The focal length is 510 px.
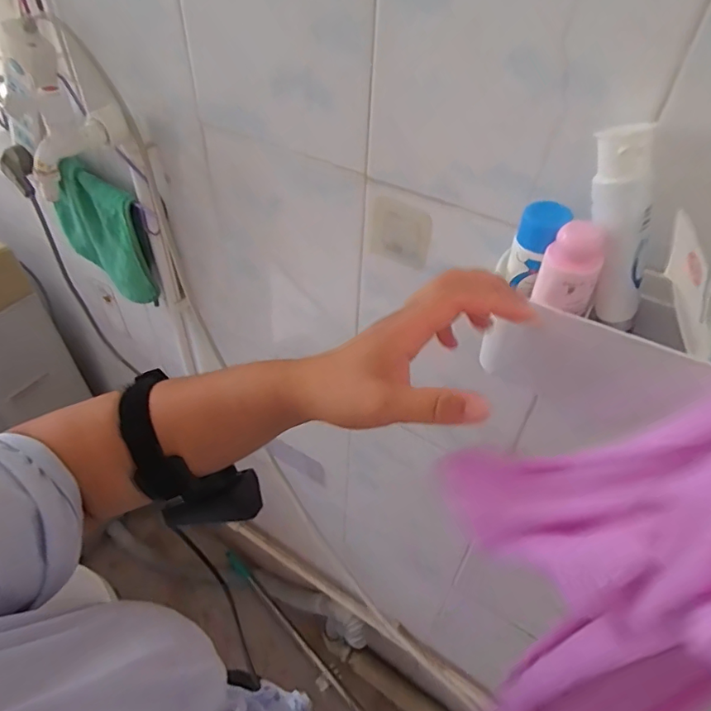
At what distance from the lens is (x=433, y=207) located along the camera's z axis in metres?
0.43

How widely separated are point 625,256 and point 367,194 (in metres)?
0.22

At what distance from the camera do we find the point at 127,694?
229 millimetres

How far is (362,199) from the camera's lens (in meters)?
0.47

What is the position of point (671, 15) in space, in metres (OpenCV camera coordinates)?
(0.171, -0.184, 0.281)

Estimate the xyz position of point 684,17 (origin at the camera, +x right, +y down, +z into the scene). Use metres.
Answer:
(0.176, -0.181, 0.278)

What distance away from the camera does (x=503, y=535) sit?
0.913 feet

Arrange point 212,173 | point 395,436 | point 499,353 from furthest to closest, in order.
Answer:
point 395,436, point 212,173, point 499,353

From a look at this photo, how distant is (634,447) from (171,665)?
0.817ft

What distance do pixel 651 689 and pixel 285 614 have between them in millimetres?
1113

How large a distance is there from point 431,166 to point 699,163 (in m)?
0.18

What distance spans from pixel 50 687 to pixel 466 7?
433mm

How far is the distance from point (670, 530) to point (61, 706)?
0.26 meters

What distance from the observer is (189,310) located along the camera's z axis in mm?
742

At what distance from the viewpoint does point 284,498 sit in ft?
3.23

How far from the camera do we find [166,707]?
239 millimetres

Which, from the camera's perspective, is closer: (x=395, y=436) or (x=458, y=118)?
(x=458, y=118)

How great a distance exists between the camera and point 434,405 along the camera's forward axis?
26.8 cm

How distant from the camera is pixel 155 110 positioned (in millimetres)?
539

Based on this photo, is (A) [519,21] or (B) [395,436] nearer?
(A) [519,21]

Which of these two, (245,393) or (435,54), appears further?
(435,54)

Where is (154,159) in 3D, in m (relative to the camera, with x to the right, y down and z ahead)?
(-0.230, -0.224, 0.582)

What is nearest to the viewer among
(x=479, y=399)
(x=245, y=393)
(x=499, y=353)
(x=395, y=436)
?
(x=479, y=399)
